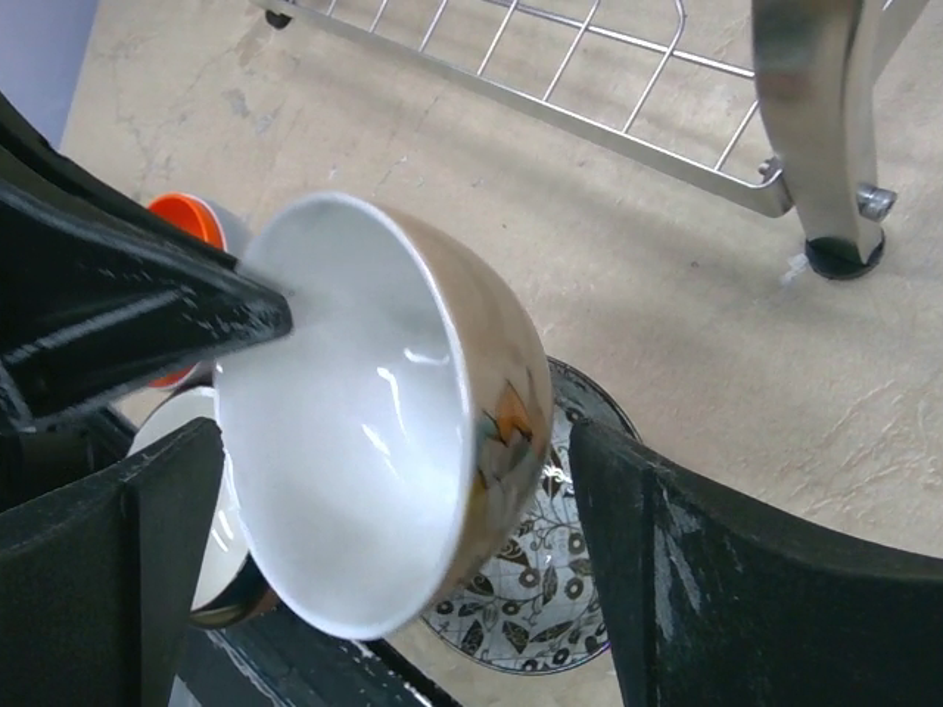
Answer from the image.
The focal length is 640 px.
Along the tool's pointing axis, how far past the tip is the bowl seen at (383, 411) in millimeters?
35
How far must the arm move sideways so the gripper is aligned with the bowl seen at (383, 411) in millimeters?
4 left
